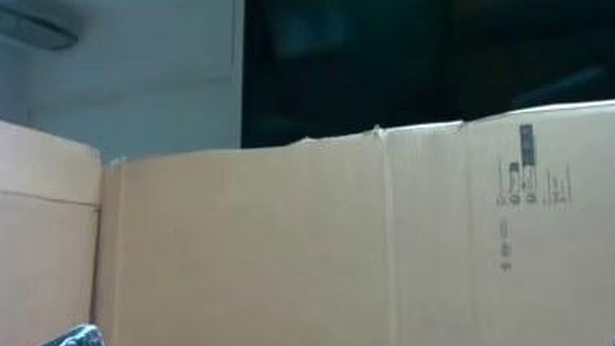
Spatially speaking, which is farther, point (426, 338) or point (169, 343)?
point (169, 343)

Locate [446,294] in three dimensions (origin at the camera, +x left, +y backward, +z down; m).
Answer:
(-0.227, -0.822, 0.196)

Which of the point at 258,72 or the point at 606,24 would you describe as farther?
the point at 258,72

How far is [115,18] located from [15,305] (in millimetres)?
3130

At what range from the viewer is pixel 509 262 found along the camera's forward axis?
0.781 meters

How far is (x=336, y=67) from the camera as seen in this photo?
2.992 m

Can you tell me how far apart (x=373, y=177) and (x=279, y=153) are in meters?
0.208

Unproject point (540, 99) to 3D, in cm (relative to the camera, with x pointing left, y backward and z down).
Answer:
(-114.9, -243.7, -36.0)

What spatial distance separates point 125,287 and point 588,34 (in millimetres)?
2320

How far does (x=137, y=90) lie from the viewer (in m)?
3.602

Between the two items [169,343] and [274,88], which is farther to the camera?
[274,88]

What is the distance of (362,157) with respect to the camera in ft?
3.052

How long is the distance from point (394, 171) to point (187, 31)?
9.538 ft

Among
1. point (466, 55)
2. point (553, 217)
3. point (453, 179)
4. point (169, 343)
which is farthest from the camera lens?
point (466, 55)

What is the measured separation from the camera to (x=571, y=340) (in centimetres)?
72.3

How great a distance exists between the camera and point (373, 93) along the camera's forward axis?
2.857 metres

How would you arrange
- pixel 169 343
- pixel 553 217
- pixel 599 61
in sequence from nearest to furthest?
1. pixel 553 217
2. pixel 169 343
3. pixel 599 61

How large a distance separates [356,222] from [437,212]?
0.149m

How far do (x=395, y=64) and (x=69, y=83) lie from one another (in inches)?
97.85

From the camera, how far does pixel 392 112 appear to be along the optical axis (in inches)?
109.77

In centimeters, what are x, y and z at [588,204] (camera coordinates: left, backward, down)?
(-41.9, -73.4, 4.8)

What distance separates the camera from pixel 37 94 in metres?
4.085

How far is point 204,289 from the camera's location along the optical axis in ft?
3.528
